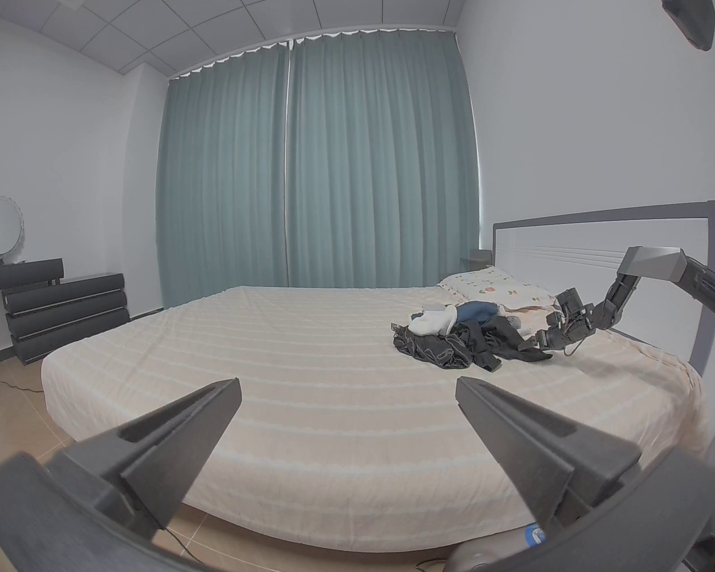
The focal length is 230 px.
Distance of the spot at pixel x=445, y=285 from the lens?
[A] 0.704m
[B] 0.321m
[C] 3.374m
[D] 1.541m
[D] 1.541m
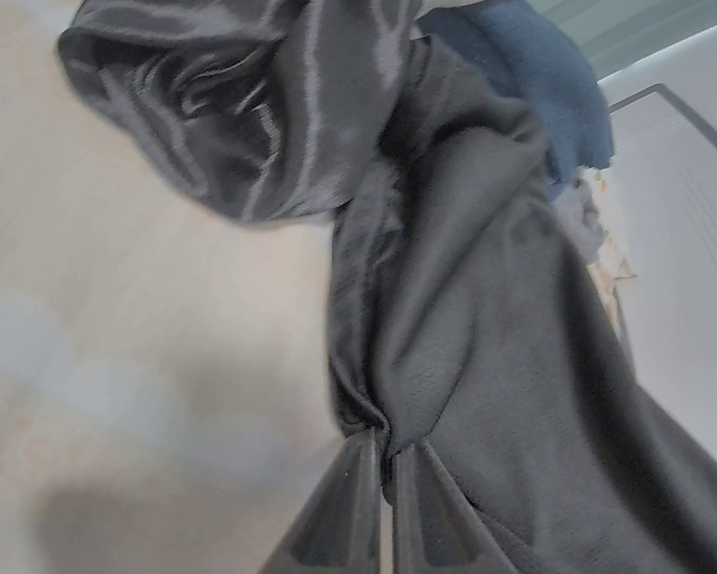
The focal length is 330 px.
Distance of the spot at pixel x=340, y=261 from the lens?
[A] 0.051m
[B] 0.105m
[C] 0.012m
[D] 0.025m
[B] 0.105m
